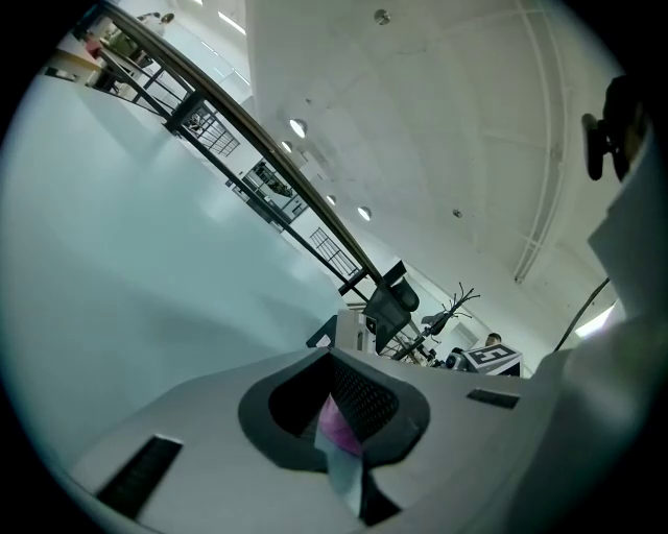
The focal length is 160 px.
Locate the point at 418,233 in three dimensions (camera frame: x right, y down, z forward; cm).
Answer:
(252.6, -102.3, 432.3)

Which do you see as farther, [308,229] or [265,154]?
[308,229]

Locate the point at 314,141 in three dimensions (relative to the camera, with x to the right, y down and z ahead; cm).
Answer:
(-67.0, -448.4, 469.1)

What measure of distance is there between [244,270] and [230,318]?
12.4 cm

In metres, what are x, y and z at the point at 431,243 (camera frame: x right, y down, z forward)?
(2.750, -0.666, 3.976)

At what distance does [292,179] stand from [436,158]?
10.787ft

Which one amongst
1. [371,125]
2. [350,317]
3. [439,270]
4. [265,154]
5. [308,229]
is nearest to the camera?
[350,317]

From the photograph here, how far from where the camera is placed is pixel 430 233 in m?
4.06

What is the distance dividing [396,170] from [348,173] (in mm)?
2139

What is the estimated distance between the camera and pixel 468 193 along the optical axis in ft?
7.82

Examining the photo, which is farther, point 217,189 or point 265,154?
point 265,154

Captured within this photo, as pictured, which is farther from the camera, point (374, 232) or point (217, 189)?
point (374, 232)

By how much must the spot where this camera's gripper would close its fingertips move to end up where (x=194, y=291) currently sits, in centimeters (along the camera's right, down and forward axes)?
(-16.9, -2.5, 3.6)

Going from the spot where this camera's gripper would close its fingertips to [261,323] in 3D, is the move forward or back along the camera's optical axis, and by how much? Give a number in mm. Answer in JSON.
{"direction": "forward", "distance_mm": 101}

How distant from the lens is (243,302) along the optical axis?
0.21 m

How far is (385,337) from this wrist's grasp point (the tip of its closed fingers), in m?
1.35

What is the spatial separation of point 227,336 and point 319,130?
5891 millimetres

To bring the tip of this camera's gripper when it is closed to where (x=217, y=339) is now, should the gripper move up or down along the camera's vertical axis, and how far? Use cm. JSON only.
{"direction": "down", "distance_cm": 2.2}

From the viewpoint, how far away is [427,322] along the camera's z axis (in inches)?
58.96

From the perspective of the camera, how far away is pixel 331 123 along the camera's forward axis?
3.51 meters

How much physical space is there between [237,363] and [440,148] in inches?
146.69

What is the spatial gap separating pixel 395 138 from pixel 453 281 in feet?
11.84

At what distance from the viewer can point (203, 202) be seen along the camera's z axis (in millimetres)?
289

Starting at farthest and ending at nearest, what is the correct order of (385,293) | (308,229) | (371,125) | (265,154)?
(308,229) → (371,125) → (385,293) → (265,154)

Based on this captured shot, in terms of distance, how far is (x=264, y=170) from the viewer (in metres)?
6.00

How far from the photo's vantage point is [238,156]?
5045 mm

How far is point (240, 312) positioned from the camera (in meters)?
0.19
